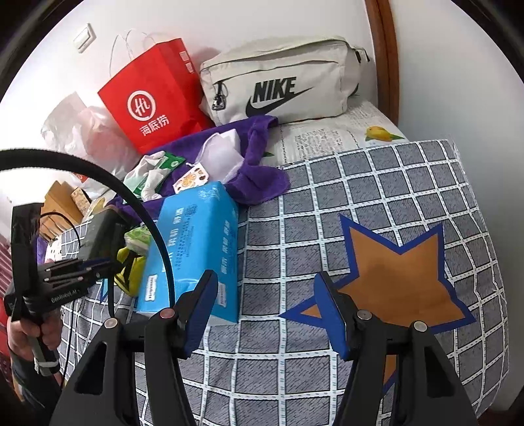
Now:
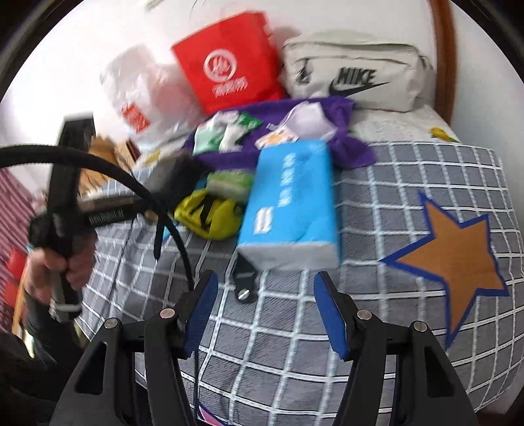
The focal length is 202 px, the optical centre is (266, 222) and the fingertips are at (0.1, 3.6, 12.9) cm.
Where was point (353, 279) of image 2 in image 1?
[249, 337]
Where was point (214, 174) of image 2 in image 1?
[130, 231]
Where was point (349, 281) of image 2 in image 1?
[244, 340]
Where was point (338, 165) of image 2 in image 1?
[243, 203]
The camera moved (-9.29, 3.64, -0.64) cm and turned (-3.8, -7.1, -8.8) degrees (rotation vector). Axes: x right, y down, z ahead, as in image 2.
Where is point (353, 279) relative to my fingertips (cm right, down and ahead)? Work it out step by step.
Match in image 1: (249, 337)
Lens distortion: too large to triangulate
Estimated depth ~ 17.8 cm
Right of the camera ~ 8.4 cm
Down from the camera ~ 5.5 cm
From the fingertips = (right, down, depth) - fingertips = (8.4, 5.5, 17.8) - (0.1, 3.6, 12.9) = (8.3, 1.9, 4.9) cm
If I closed now, would that point be between the fingertips? no
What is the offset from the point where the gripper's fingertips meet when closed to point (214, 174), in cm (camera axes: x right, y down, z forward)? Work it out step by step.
Match in image 1: (130, 231)
Lens distortion: too large to triangulate
Estimated depth ~ 27.9 cm
Right of the camera ~ -7.5 cm
Down from the camera ~ -7.0 cm
From the fingertips = (right, down, depth) - fingertips = (-7.5, -7.0, 27.9) - (0.1, 3.6, 12.9) = (-7.6, -10.6, 15.0) cm
If I closed now, would that point be between the fingertips? no
